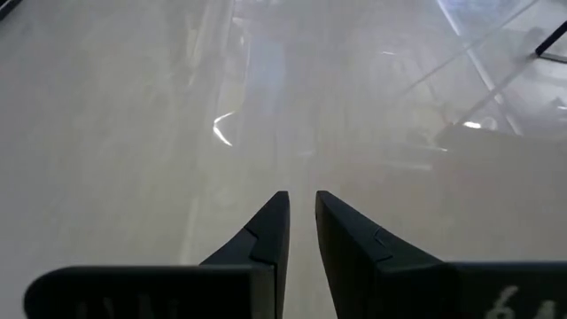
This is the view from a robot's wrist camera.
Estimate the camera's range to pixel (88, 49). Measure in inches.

approx. 8.6 in

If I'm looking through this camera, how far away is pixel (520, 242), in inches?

approx. 7.6 in

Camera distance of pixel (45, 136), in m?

approx. 0.171 m

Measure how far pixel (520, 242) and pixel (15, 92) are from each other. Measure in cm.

approx. 34.8 cm

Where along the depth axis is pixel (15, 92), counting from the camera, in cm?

approx. 18.4 cm

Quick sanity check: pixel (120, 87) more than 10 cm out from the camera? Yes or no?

yes

